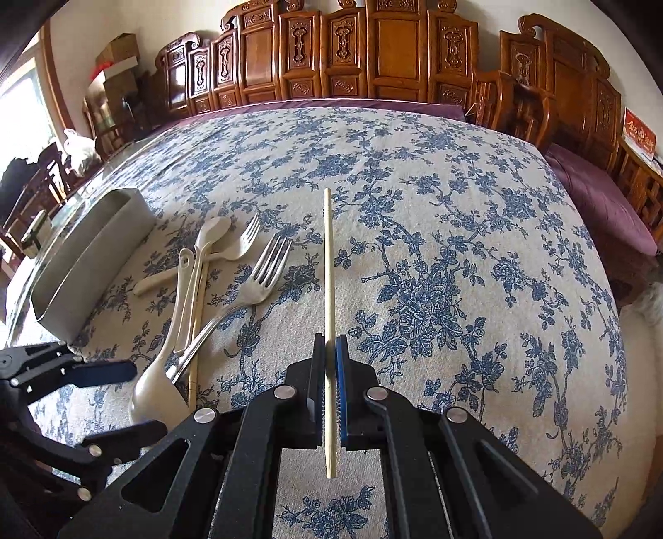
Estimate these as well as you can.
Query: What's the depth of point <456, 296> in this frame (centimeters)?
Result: 17.0
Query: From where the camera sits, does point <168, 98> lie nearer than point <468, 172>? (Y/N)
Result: N
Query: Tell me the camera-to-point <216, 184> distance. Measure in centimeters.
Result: 30.4
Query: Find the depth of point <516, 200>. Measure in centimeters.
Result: 23.6
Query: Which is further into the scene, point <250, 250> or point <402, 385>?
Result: point <250, 250>
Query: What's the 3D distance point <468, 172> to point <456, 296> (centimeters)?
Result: 20.0
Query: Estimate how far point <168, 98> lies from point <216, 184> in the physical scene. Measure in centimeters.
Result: 178.3
